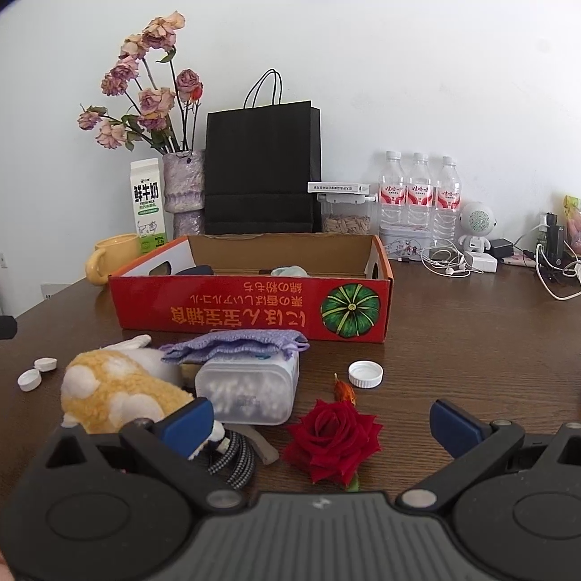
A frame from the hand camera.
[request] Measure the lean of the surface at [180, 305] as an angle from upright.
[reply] 3°
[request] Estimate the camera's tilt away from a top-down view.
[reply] 69°
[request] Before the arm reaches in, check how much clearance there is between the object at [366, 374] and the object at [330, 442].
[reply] 6.7 cm
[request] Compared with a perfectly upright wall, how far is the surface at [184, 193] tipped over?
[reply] 1°
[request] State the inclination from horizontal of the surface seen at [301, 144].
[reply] 89°
